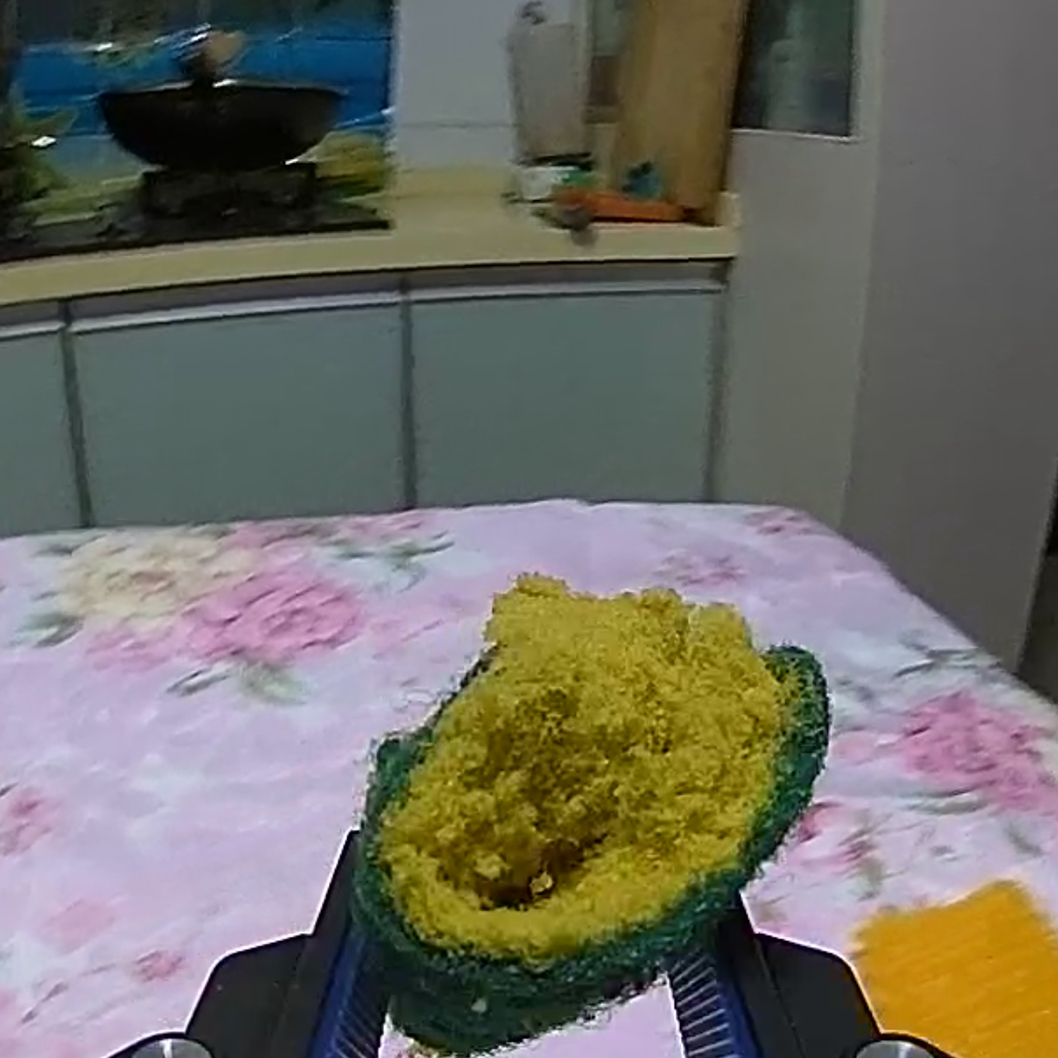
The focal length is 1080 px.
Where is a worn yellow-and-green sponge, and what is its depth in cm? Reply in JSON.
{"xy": [622, 755], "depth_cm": 8.8}
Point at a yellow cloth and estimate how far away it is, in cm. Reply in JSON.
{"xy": [973, 976], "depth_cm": 25.4}
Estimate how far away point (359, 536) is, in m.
0.539
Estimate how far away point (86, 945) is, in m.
0.285
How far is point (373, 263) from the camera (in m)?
1.089
